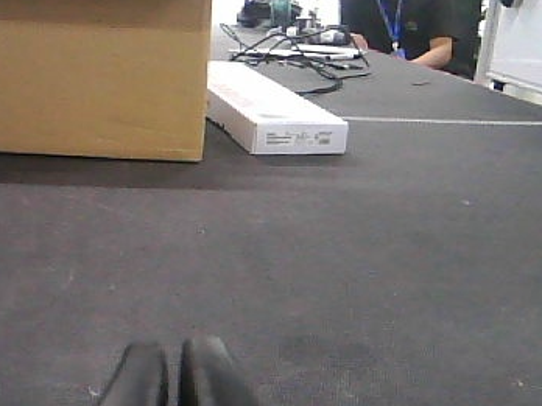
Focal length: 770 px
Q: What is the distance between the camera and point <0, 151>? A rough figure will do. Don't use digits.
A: Ninety-four centimetres.
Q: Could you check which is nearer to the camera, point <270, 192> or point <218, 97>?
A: Point <270, 192>.
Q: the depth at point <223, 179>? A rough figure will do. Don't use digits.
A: Ninety-three centimetres.
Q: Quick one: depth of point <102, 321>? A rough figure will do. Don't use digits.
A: Fifty-five centimetres.
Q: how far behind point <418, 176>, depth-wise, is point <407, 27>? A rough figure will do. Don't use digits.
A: Two hundred nineteen centimetres.
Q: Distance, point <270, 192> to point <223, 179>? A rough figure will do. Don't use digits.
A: Seven centimetres.
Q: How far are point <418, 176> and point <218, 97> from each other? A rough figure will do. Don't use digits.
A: Thirty-five centimetres.
